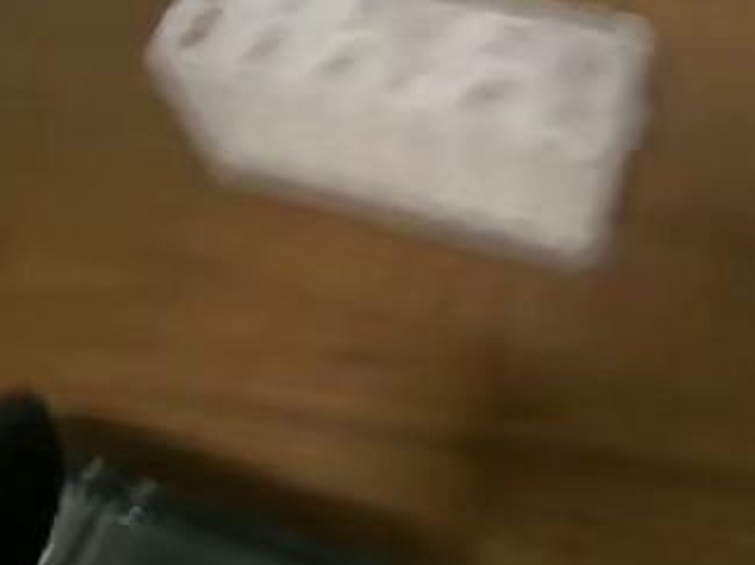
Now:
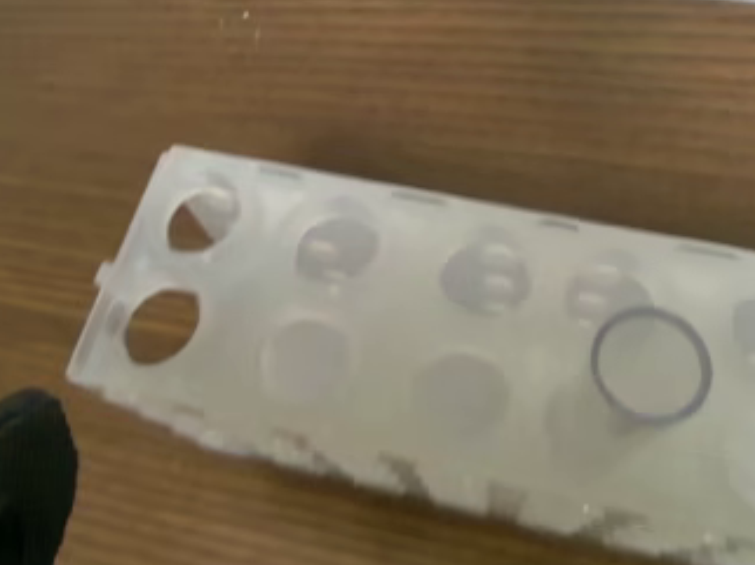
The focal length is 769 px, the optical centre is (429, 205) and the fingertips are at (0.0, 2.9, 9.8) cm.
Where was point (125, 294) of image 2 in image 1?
[186, 11]
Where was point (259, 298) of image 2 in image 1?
[253, 13]
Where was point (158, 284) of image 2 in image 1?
[204, 7]
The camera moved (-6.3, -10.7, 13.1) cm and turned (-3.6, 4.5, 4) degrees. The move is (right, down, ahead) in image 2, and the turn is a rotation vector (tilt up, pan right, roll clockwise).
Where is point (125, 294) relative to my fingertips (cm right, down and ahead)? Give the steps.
Match in image 1: (186, 11)
Lens distortion: small
Corrected for the turn = (186, 11) rotated by (3.6, -4.5, -4) degrees = (97, -27)
Shift in y = -27 - 294 = -321 px
Pixels from centre = -27 - 205 = -232 px
Depth = (focal length · move down - pixels from centre · move ahead) / shift = (769 · (-10.7) - (-232) · 13.1) / (-321) = (-8228.3 - (-3039.2)) / (-321) = -5189.1 / (-321) = 16.2 cm
Right of the camera = (x - centre x) · depth / focal length = (125 - 429) · 16.2 / 769 = -6.4 cm
Down from the camera = (y - centre y) · depth / focal length = (294 - 205) · 16.2 / 769 = 1.9 cm
Offset = (right, down, depth) - fingertips = (-6.4, 1.9, 16.2) - (0.0, 2.9, 9.8) = (-6.4, -1.0, 6.4) cm
Between the fingers? no
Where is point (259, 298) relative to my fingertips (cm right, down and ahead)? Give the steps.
Match in image 1: (253, 13)
Lens distortion: small
Corrected for the turn = (253, 13) rotated by (3.6, -4.5, -4) degrees = (169, -29)
Shift in y = -29 - 298 = -327 px
Pixels from centre = -29 - 205 = -234 px
Depth = (focal length · move down - pixels from centre · move ahead) / shift = (769 · (-10.7) - (-234) · 13.1) / (-327) = (-8228.3 - (-3065.4)) / (-327) = -5162.9 / (-327) = 15.8 cm
Right of the camera = (x - centre x) · depth / focal length = (259 - 429) · 15.8 / 769 = -3.5 cm
Down from the camera = (y - centre y) · depth / focal length = (298 - 205) · 15.8 / 769 = 1.9 cm
Offset = (right, down, depth) - fingertips = (-3.5, 1.9, 15.8) - (0.0, 2.9, 9.8) = (-3.5, -1.0, 6.0) cm
Between the fingers? no
